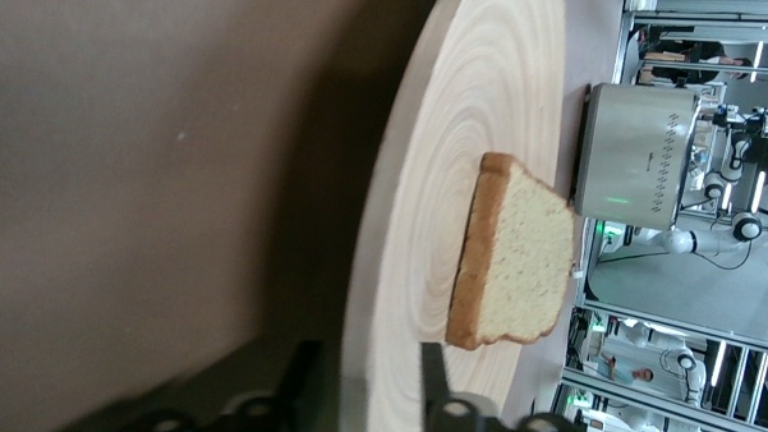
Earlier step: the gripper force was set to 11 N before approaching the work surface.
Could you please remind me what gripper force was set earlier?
11 N
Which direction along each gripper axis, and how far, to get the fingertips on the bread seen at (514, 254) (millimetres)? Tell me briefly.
Roughly 79 millimeters right, 6 millimeters up and 143 millimeters forward.
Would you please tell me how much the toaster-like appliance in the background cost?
Sorry, the photo can't tell me that.
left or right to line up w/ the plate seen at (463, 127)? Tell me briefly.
Right, as far as I can tell.
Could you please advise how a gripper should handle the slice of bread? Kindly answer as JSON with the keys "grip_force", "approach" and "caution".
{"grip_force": "light", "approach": "close the fingers gently on opposite sides of the slice", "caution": "avoid squeezing, as it is soft and may crush or tear"}
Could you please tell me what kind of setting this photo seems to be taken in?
A robotics lab or workshop
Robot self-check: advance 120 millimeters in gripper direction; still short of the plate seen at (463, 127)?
nope
